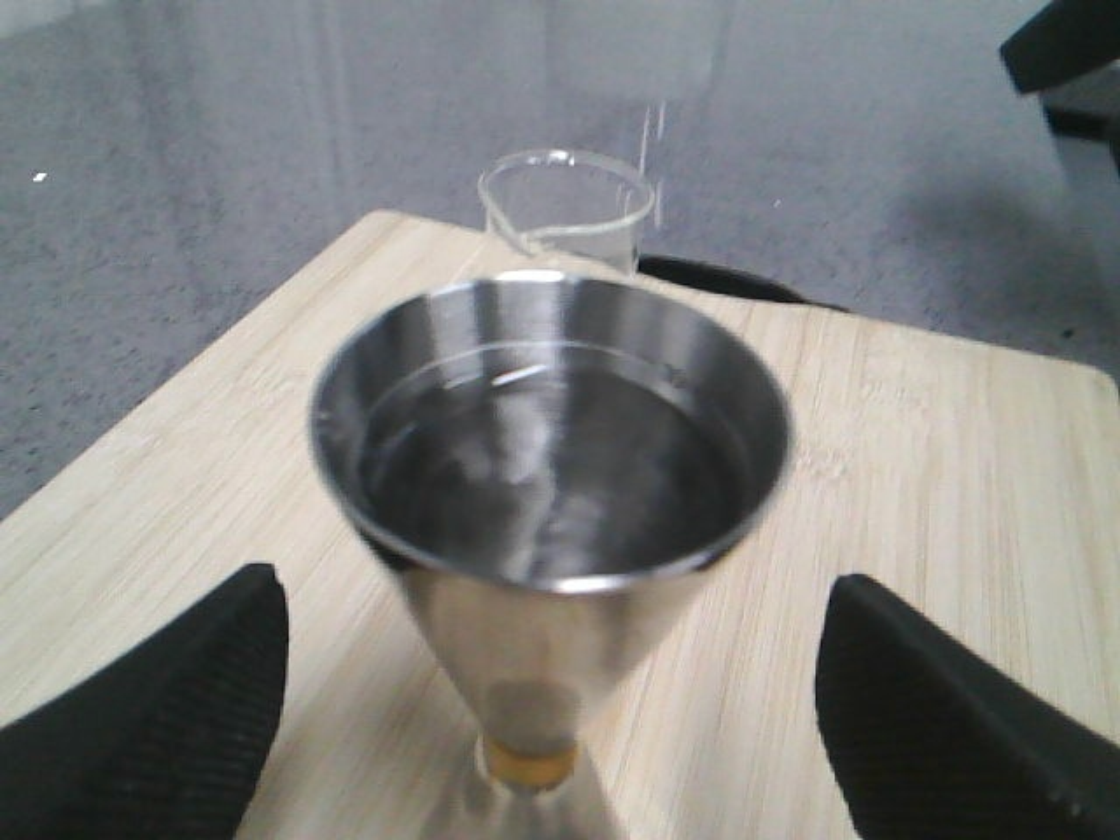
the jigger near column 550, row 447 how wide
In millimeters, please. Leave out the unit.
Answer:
45
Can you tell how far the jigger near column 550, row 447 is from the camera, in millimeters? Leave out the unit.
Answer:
111
